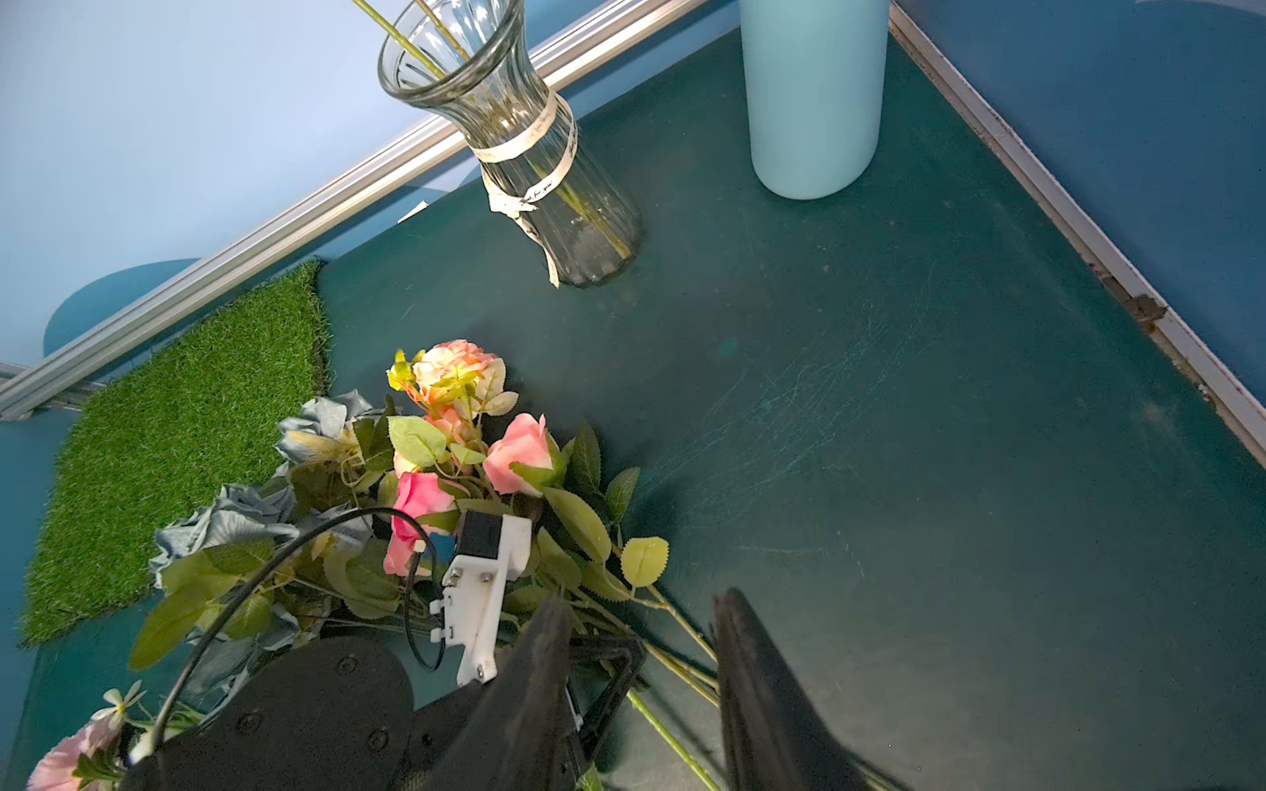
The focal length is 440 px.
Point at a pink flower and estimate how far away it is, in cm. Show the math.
Position in the image: (525, 446)
Edge pixels: (489, 451), (550, 456)
Size in pixels = √((550 - 489)² + (456 - 451)²) = 61 px
Real size ≈ 4.8 cm
Distance from the camera = focal length · real size / size in pixels = 440 · 4.8 / 61 = 34.6 cm
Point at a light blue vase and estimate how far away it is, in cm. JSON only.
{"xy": [815, 45], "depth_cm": 26.6}
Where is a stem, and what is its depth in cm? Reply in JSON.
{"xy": [674, 743], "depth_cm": 28.5}
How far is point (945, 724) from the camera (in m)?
0.248
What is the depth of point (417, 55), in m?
0.276
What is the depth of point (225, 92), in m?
0.422
